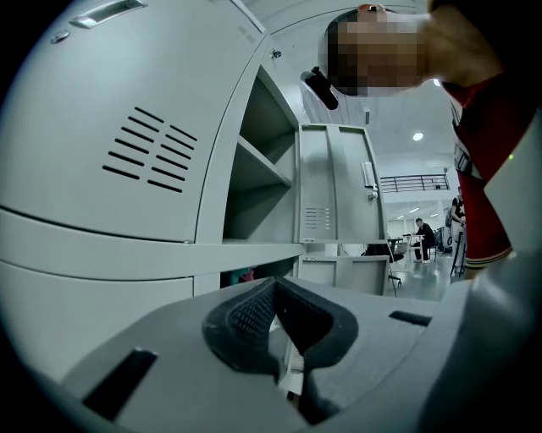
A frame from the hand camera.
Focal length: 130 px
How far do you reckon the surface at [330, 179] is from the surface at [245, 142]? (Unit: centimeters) My estimate is 26.8 centimeters.
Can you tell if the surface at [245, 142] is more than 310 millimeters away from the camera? No
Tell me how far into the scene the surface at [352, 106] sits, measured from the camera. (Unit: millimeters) About 2950 millimeters.
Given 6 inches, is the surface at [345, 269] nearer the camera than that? No
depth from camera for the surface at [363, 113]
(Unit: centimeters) I'd say 306.4 centimeters.
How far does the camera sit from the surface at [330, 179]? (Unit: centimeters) It's 36.5 centimeters away.
